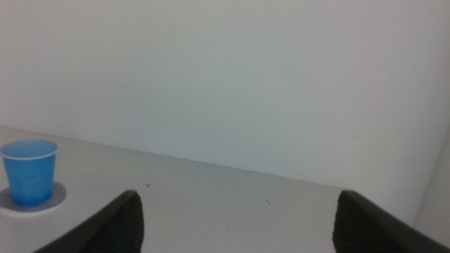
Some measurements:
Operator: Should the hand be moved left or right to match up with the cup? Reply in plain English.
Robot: Confirmed: left.
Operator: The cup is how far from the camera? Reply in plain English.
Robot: Somewhere near 444 mm.
